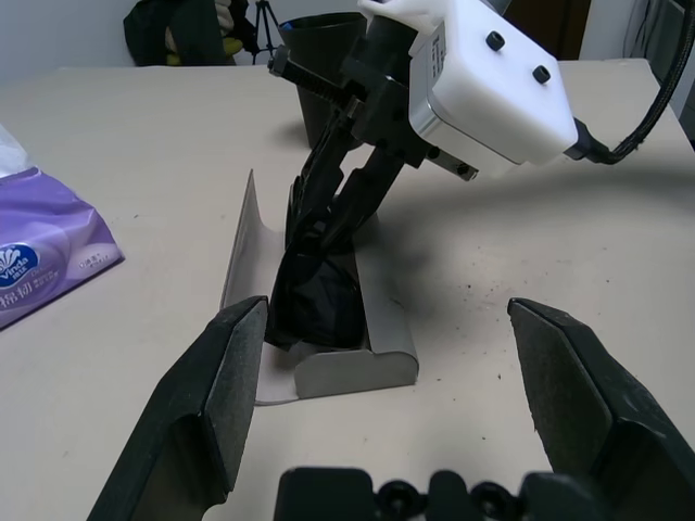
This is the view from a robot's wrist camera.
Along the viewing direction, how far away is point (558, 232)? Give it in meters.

About 0.275 meters.

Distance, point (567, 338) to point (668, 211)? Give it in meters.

About 0.258 meters.

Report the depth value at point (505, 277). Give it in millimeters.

About 246 millimeters.

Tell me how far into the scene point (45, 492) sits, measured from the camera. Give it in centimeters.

Approximately 17.2 centimeters.

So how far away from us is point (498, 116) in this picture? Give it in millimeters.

The camera is 121 millimeters from point (498, 116).

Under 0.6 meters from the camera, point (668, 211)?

yep

